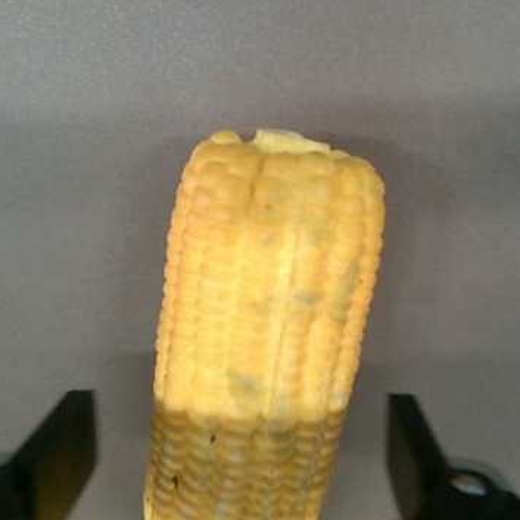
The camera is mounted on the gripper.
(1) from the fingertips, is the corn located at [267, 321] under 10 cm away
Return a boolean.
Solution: True
